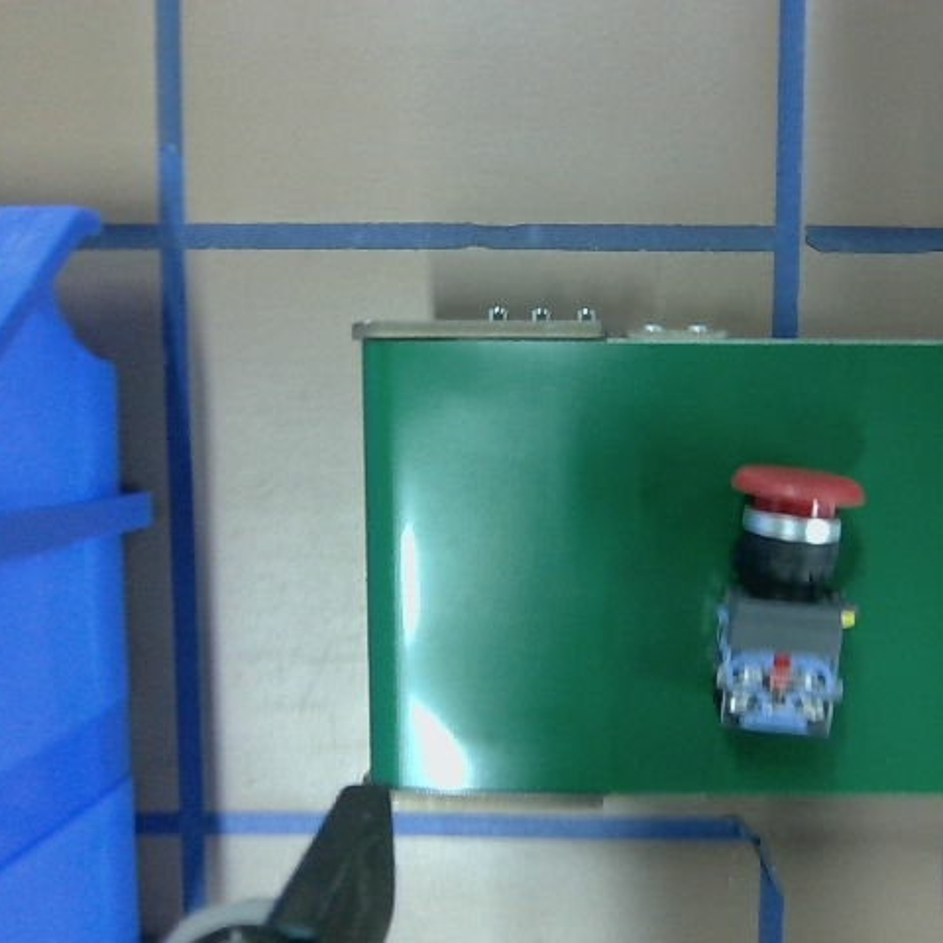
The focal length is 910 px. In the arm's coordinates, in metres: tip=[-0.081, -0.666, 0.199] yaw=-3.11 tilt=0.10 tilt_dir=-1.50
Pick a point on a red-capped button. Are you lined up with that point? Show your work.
Red-capped button: pixel (780, 490)
Where the gripper would land: (652, 644)
Offset right in the picture ≈ 0.042 m
Offset up in the picture ≈ 0.049 m
Picture right, in the arm's axes = (cos(yaw), sin(yaw)) = (cos(-3.11), sin(-3.11)) = (-1.000, -0.032)
Picture up, in the arm's axes = (-sin(yaw), cos(yaw)) = (0.032, -1.000)
Move = offset right × picture right + offset up × picture up = 0.042 × (-1.000, -0.032) + 0.049 × (0.032, -1.000) = (-0.040, -0.050) m
New position = tip + move = (-0.081, -0.666) + (-0.040, -0.050) = (-0.121, -0.716) m
Length of the move = √((-0.040)² + (-0.050)²) = 0.064 m
Lined up (within 0.02 m)? 0.064 ≥ 0.02, so no
